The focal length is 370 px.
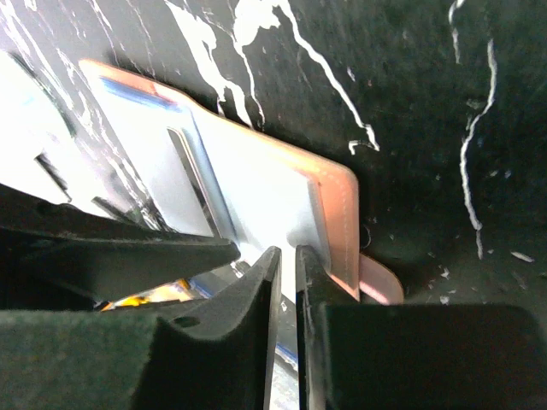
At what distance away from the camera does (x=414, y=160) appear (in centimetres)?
8.8

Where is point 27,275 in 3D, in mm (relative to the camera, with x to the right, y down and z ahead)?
(-99, 29, 159)

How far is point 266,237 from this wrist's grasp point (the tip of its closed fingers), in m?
0.02

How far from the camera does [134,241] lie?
158mm

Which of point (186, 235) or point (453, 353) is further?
point (186, 235)

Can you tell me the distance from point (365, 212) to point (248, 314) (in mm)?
53

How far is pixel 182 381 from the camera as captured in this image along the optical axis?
4.7cm

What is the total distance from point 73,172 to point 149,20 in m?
0.42

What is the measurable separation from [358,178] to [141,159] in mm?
140

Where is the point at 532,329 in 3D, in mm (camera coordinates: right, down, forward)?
(24, 11, 31)

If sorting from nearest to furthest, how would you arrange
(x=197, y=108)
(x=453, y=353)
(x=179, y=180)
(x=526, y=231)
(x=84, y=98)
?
(x=453, y=353) → (x=526, y=231) → (x=197, y=108) → (x=179, y=180) → (x=84, y=98)

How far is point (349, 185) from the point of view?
0.351ft

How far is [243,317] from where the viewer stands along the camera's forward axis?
0.08 metres

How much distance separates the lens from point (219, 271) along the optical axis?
28.7 cm

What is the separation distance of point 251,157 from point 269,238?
4.6 cm

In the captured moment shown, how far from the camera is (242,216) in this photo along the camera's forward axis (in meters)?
0.17

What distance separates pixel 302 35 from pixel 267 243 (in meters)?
0.10

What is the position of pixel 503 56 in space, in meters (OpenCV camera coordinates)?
(0.039, -0.025, 0.060)

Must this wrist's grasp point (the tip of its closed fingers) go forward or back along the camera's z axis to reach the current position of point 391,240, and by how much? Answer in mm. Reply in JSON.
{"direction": "back", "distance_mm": 35}

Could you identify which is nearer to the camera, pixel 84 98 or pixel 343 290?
pixel 343 290

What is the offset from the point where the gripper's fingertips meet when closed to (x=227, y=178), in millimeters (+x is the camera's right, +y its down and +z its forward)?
(-25, -30, 10)

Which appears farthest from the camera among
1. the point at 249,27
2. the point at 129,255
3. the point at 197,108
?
the point at 129,255

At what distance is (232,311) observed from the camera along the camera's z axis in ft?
0.26

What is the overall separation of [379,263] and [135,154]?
14.8 centimetres

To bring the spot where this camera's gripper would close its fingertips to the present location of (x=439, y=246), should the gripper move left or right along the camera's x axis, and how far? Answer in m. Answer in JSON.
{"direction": "right", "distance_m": 0.041}

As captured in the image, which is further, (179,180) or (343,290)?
(179,180)

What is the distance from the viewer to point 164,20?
12.8 centimetres
